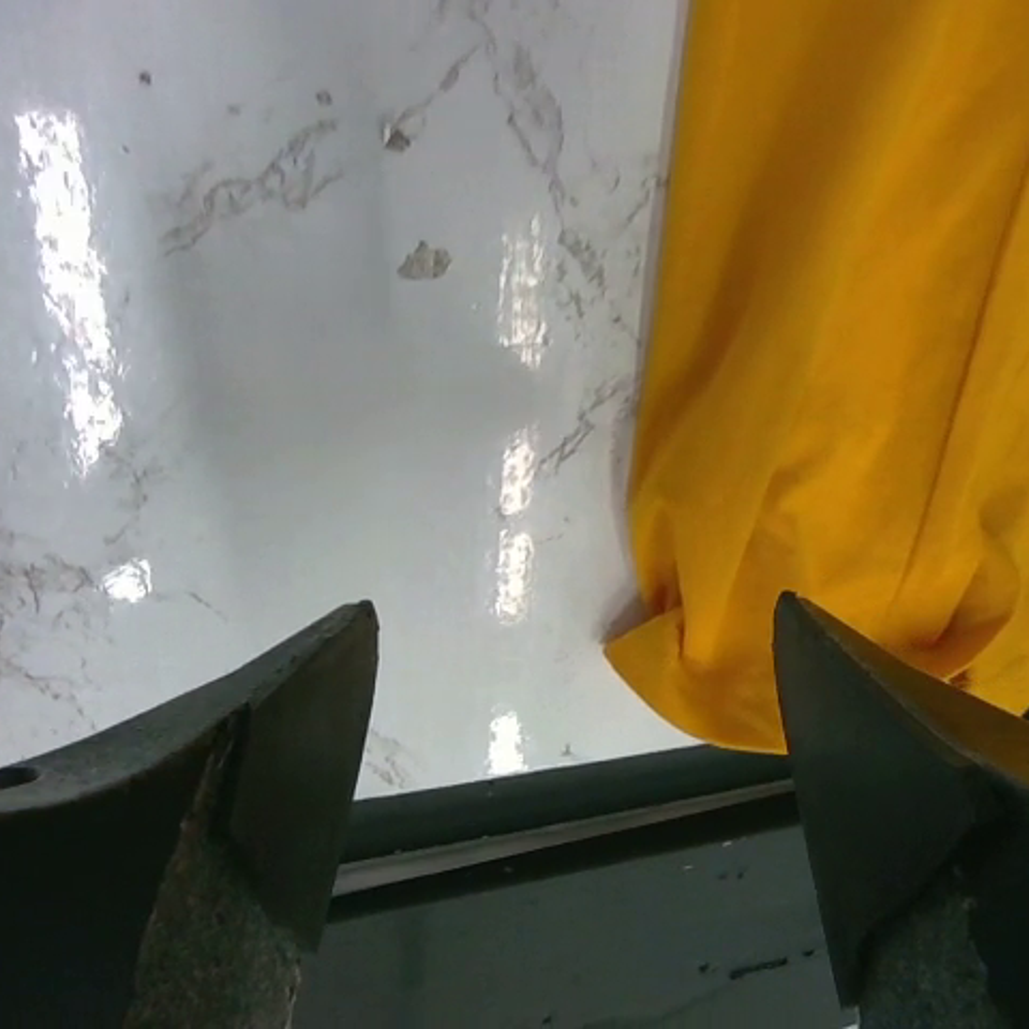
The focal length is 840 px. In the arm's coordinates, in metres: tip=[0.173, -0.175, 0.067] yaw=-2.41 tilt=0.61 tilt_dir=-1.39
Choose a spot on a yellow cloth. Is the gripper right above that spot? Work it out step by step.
Yellow cloth: at (957, 316)
Spot straight below the gripper: (486, 507)
Error right in the picture ≈ 0.127 m
Error up in the picture ≈ 0.041 m
Picture right, in the arm's axes = (cos(yaw), sin(yaw)) = (cos(-2.41), sin(-2.41)) = (-0.744, -0.668)
Picture up, in the arm's axes = (-sin(yaw), cos(yaw)) = (0.668, -0.744)
Move = error right × picture right + error up × picture up = 0.127 × (-0.744, -0.668) + 0.041 × (0.668, -0.744) = (-0.067, -0.115) m
New position = tip + move = (0.173, -0.175) + (-0.067, -0.115) = (0.106, -0.290) m
Distance to move = √((-0.067)² + (-0.115)²) = 0.133 m
Lined up (within 0.02 m)? 0.133 ≥ 0.02, so no
